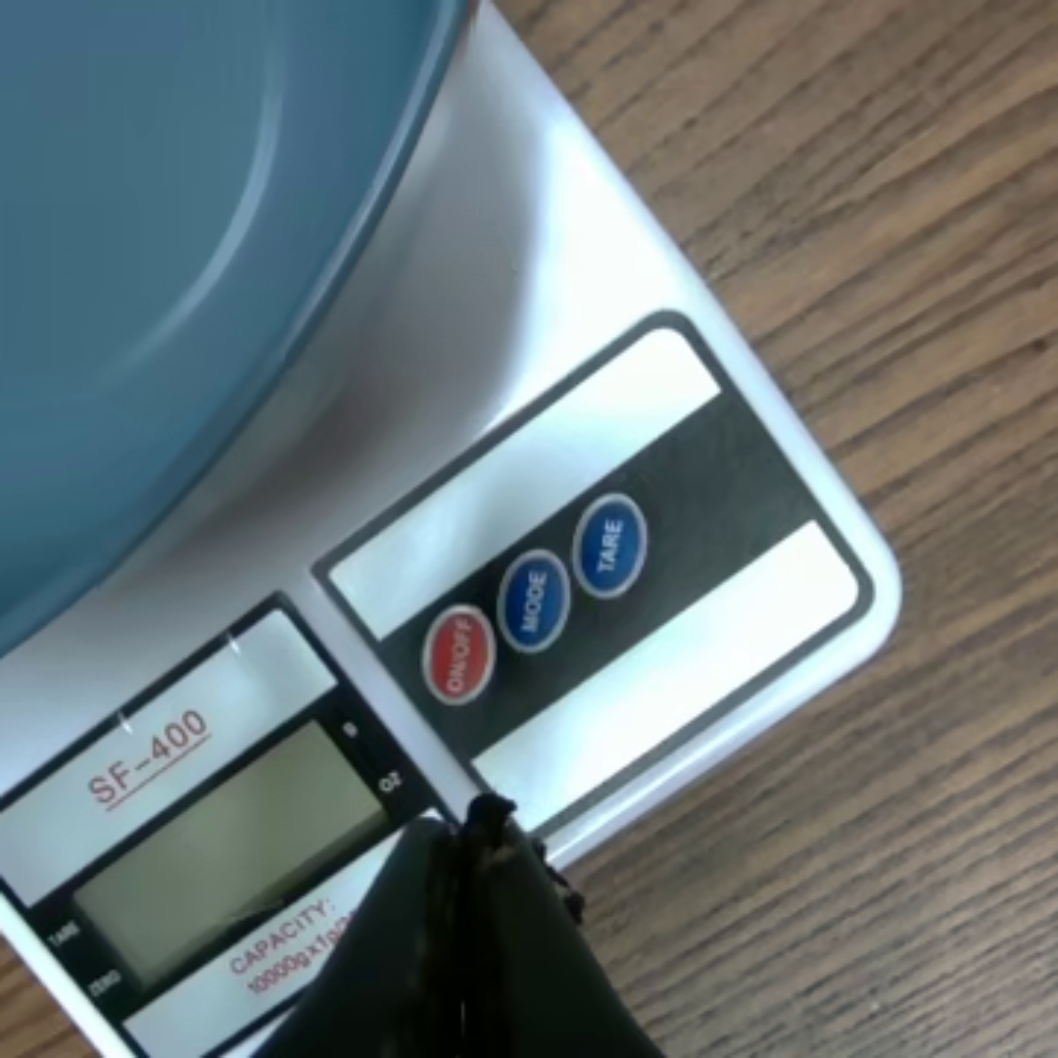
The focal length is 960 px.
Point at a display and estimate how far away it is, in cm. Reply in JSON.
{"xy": [210, 877], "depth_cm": 15.4}
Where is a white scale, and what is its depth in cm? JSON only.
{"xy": [521, 568], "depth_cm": 14.6}
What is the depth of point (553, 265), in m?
0.143
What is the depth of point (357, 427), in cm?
14.6
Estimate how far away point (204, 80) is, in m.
0.132
